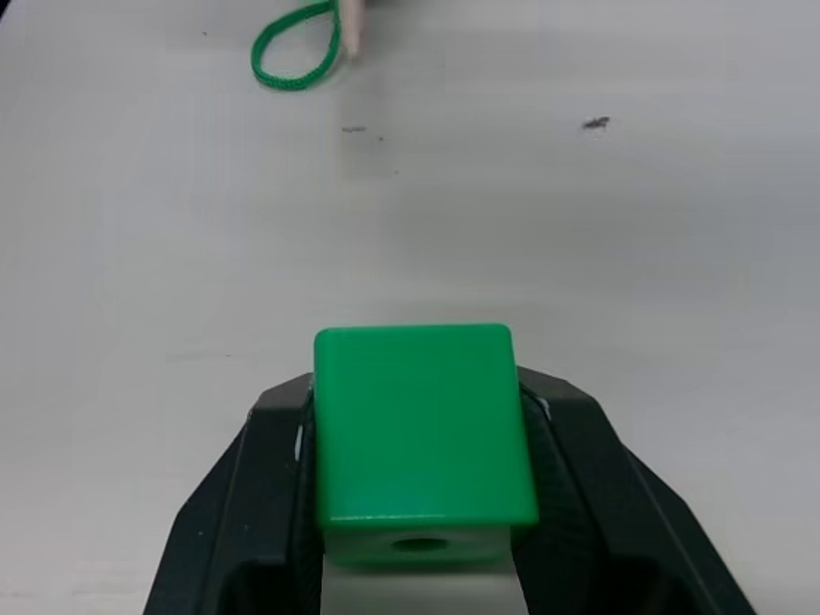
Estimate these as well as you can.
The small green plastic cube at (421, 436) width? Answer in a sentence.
I'd estimate 2.7 cm.

